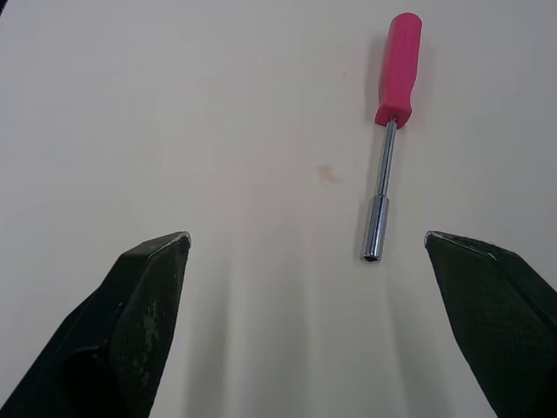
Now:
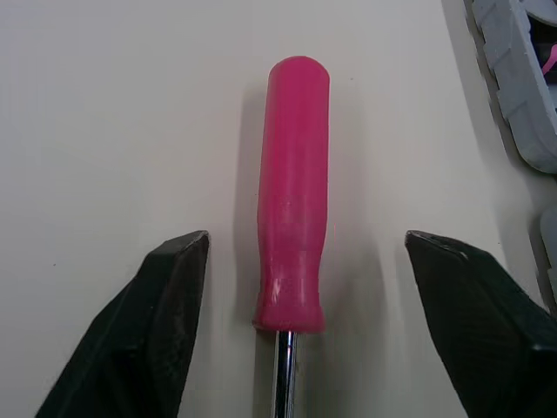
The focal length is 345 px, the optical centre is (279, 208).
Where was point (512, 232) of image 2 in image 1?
out of view
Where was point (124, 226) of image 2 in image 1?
out of view
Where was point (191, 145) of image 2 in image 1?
out of view
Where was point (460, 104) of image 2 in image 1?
out of view
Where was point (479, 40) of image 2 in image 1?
out of view
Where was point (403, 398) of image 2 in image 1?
out of view
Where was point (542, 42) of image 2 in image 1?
out of view
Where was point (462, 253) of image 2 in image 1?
on the gripper
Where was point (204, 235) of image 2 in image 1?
on the gripper
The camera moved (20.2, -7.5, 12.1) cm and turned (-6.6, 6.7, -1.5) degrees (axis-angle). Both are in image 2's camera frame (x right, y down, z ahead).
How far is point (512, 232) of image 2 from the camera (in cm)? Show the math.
Match in image 1: out of view, so can't triangulate
Estimated depth ≈ 12.2 cm
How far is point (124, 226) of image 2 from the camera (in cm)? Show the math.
Match in image 1: out of view, so can't triangulate
Estimated depth ≈ 10.3 cm
